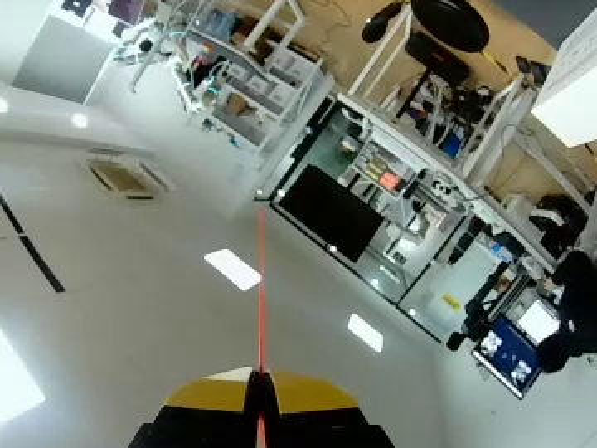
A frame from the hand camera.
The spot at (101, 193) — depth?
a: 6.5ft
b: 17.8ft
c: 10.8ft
c
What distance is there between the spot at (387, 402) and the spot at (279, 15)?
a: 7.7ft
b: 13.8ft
b
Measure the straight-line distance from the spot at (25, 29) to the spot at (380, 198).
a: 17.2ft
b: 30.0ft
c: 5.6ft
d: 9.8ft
a
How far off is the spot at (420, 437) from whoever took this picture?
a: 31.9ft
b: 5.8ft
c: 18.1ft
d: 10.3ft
d
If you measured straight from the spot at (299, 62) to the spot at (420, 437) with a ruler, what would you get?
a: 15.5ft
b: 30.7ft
a
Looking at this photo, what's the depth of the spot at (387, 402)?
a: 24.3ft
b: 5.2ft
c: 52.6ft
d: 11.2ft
d
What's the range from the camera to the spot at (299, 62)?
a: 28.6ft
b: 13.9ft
b
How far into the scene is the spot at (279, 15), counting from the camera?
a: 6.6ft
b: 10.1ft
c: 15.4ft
b
